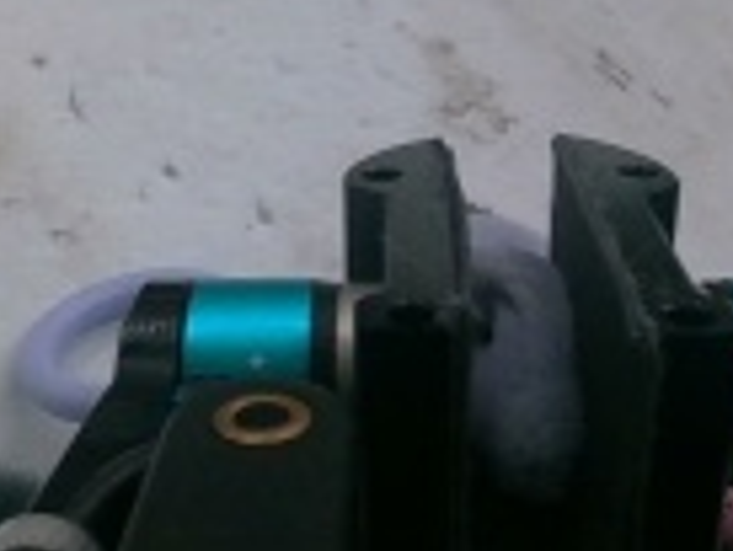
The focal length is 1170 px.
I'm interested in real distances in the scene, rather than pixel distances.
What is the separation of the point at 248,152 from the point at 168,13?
0.03 m

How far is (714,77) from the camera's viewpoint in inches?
8.21

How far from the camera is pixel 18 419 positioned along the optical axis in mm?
135

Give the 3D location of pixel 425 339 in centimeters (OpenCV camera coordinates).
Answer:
(0.4, 0.5, 8.3)

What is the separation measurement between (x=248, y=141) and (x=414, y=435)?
9.1 centimetres

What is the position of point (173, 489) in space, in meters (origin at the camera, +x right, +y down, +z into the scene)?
(-0.011, 0.012, 0.067)

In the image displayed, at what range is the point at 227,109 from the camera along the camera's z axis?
0.560 feet

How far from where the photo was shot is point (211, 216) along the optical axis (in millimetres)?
159

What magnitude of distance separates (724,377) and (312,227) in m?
0.09

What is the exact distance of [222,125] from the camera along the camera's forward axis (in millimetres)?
169

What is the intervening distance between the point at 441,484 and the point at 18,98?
100mm

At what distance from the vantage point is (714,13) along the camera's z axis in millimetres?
220

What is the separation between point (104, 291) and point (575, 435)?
0.230ft

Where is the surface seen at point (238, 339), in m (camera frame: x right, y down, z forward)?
(-0.010, 0.005, 0.088)

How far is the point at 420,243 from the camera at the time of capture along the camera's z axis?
9.3 cm

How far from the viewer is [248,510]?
6.6cm

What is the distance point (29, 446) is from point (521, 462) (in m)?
0.06

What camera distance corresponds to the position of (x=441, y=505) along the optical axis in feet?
0.28
